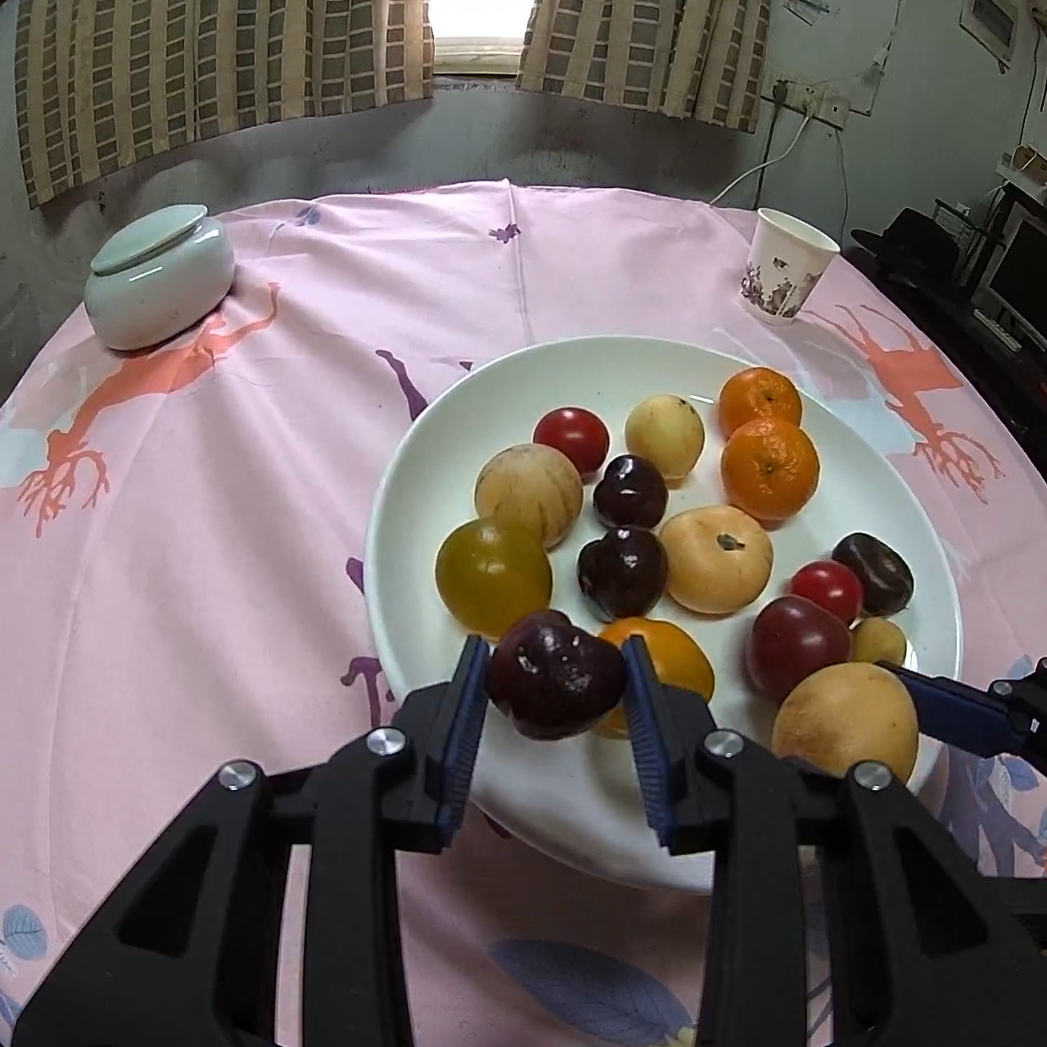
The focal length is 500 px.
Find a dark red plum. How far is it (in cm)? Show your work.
Pixel: (555, 674)
Endpoints: (511, 627), (597, 723)
Span in pixels = sqrt((597 - 511)**2 + (723 - 627)**2) = 129 px
Actual span ~ 3.0 cm
Distance = focal length * actual span / span in pixels = 500 * 3.0 / 129 = 11.6 cm
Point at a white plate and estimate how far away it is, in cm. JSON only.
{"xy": [463, 394], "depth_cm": 21.5}
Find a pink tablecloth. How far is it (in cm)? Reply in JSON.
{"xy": [185, 574], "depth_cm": 17.9}
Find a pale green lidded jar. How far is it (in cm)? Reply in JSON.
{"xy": [160, 275], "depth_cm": 24.8}
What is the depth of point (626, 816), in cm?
13.9
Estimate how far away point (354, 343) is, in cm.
27.6
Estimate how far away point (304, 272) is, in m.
0.338
